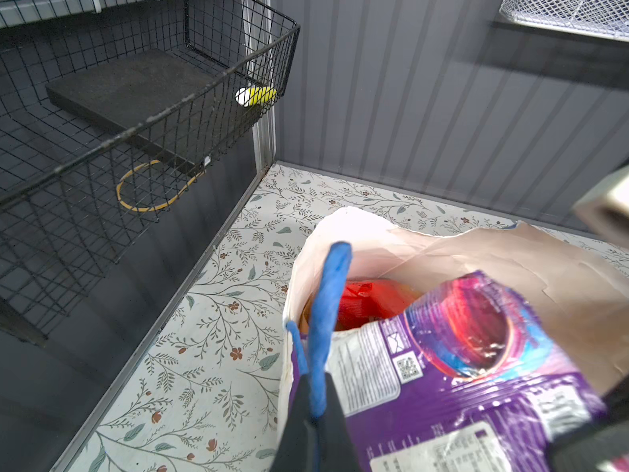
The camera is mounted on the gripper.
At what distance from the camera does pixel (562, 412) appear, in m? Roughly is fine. about 0.11 m
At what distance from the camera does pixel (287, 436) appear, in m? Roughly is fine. about 0.07 m
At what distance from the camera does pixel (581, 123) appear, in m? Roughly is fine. about 0.52 m
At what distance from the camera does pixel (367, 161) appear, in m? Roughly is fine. about 0.70 m
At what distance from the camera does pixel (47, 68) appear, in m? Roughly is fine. about 0.23 m
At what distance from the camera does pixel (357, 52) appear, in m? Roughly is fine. about 0.55 m
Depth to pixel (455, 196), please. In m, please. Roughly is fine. about 0.70 m
